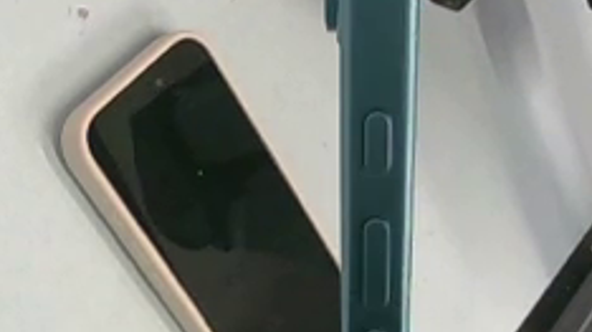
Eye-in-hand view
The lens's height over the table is 284 millimeters.
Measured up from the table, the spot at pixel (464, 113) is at 0 millimeters.
